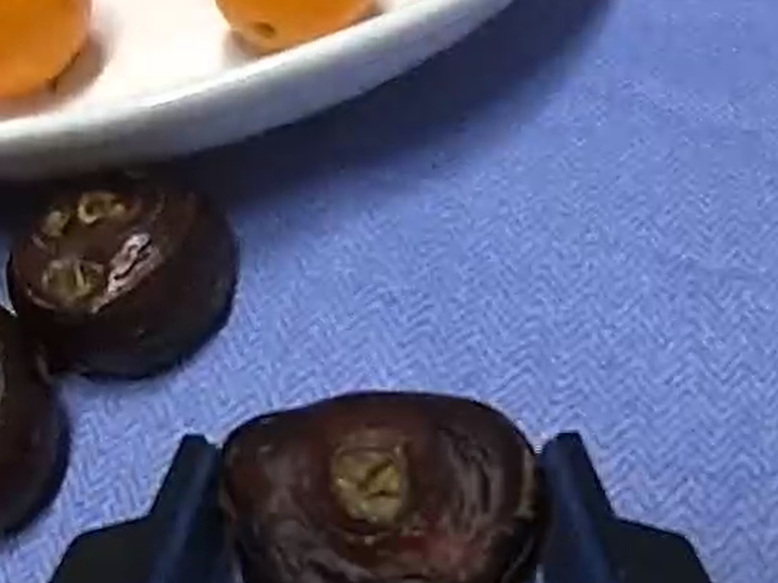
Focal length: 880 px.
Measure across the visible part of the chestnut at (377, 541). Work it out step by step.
Actual span ~ 3.9 cm
Edges: (239, 563), (543, 515)
Apparent span = sqrt((543 - 239)**2 + (563 - 515)**2) = 308 px
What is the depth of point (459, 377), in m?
0.140
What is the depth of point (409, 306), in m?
0.151
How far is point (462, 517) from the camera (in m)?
0.102
